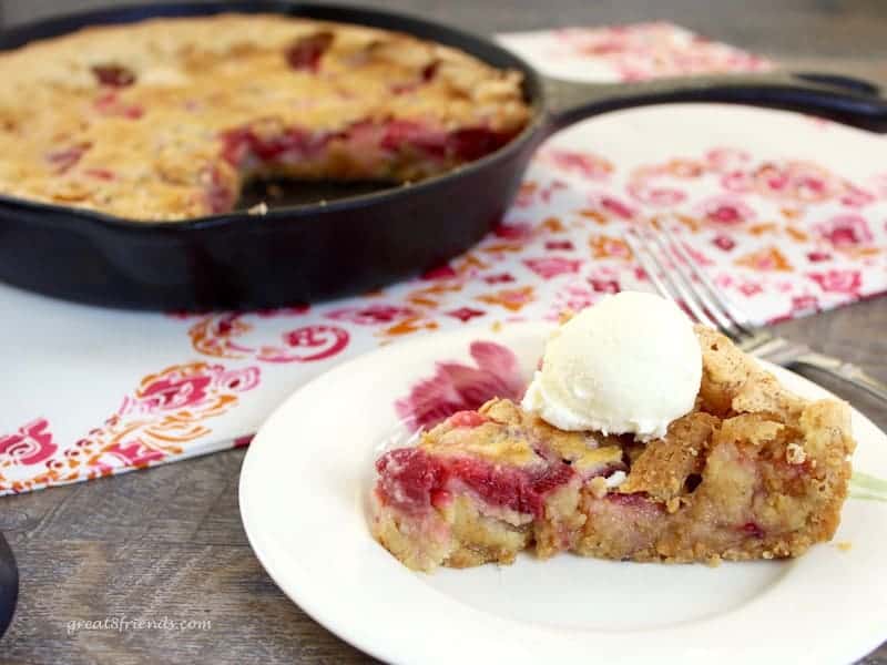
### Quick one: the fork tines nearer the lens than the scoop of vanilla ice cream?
No

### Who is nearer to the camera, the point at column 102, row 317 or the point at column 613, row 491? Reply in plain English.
The point at column 613, row 491, by the look of it.

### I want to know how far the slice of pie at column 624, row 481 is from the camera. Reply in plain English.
I'd estimate 37.3 cm.

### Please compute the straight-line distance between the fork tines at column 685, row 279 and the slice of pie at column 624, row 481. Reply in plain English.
I get 15.6 cm.

